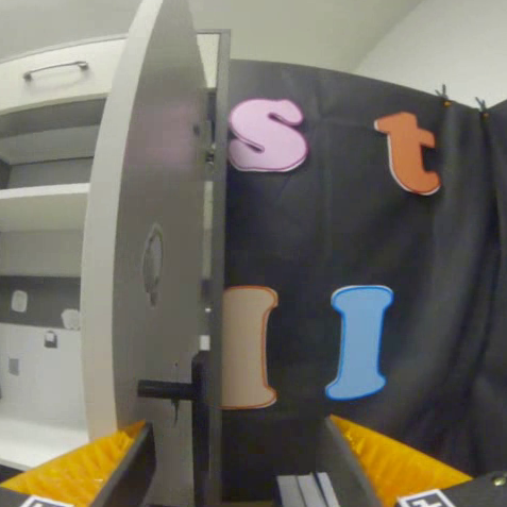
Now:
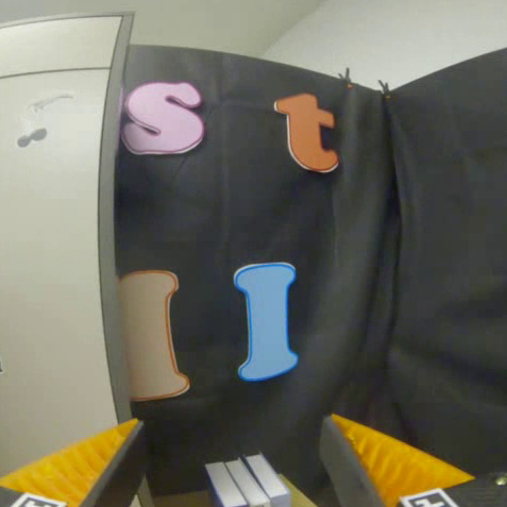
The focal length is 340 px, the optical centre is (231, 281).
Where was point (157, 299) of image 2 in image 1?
[256, 314]
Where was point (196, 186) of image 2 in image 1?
[298, 205]
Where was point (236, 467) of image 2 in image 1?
[306, 481]
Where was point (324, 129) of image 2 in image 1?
[425, 149]
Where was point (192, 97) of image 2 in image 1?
[294, 114]
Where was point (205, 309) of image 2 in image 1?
[301, 327]
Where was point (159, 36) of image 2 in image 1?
[257, 50]
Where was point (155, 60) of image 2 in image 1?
[255, 75]
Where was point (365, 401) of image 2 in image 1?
[443, 428]
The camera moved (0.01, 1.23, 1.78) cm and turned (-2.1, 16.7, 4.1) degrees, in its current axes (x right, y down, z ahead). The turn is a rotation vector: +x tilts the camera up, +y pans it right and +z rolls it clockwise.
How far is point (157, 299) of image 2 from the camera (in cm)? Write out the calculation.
In image 1: (256, 314)
Lens distortion: small
Corrected for the turn = (256, 314) rotated by (2.1, -16.7, -4.1) degrees = (158, 304)
Disparity in y = 304 − 299 = 5 px, too small to triangulate
Depth by eye ≈ 66.0 cm
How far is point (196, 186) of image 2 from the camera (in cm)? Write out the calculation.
In image 1: (298, 205)
Lens distortion: too large to triangulate
Depth by eye ≈ 69.7 cm
